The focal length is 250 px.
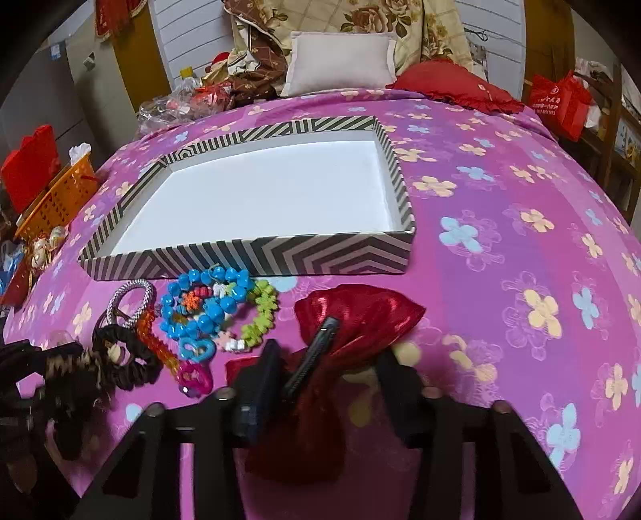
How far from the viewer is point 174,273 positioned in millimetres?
167

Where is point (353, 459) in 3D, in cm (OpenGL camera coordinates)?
(1.5, -8.2, -9.4)

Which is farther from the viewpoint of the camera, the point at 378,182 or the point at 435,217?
the point at 378,182

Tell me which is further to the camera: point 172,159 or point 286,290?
point 172,159

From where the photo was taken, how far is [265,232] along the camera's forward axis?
0.191 metres

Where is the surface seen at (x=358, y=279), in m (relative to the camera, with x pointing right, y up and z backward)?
(0.023, 0.003, -0.153)

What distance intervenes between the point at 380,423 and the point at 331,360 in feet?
0.137

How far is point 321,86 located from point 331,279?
0.834m

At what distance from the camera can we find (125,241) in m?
0.226

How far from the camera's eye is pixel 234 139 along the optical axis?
11.09 inches

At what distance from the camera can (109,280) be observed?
0.626ft

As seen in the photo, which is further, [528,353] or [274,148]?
[274,148]

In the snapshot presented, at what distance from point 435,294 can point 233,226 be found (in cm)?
16.9

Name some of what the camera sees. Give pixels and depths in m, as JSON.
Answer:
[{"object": "floppy red bow", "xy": [360, 320], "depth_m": 0.112}, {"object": "striped box", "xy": [248, 256], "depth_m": 0.145}]

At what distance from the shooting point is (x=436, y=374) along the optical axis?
0.113 meters

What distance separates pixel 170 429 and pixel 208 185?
0.277m

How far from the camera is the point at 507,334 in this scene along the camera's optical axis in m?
0.117

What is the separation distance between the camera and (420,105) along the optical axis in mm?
407
